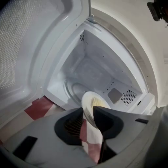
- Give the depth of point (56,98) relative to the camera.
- 127 mm.
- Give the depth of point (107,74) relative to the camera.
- 342 mm.
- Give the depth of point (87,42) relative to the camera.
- 125 mm.
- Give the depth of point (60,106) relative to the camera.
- 135 mm.
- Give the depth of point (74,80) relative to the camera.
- 295 mm.
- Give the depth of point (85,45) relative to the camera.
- 157 mm.
